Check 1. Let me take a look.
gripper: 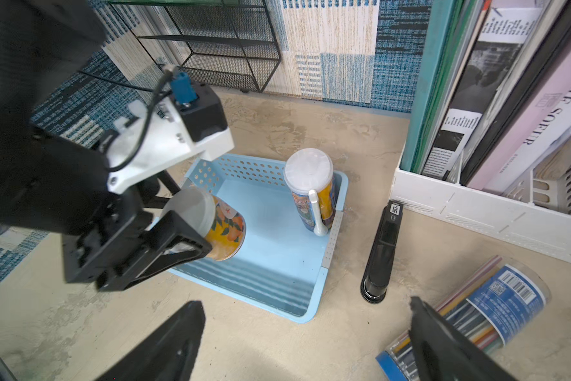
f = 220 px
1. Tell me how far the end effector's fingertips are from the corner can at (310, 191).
183 millimetres
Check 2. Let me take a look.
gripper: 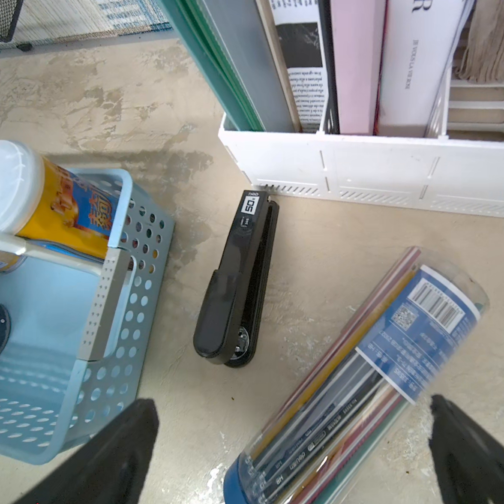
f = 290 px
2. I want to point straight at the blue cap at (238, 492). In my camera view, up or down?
down
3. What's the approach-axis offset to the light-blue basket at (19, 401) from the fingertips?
130 millimetres
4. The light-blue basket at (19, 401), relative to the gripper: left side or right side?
left
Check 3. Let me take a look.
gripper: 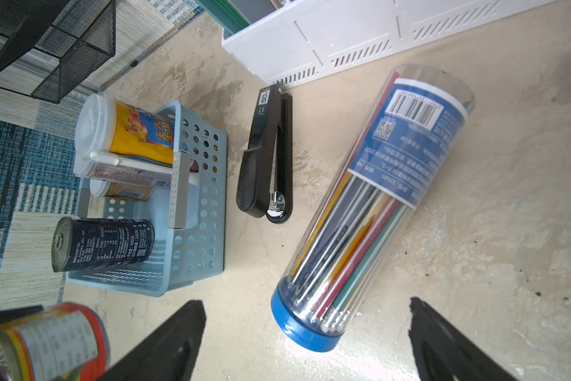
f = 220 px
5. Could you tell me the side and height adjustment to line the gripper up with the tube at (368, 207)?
right 45 millimetres, then up 6 millimetres
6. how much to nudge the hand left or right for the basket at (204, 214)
left 132 millimetres
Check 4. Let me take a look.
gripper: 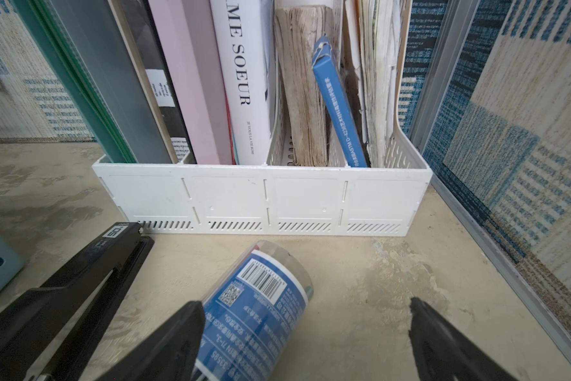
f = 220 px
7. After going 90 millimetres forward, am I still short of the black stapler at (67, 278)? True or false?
false
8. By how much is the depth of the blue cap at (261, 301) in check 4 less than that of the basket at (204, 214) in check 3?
135 millimetres
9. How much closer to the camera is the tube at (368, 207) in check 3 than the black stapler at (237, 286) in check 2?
71 millimetres
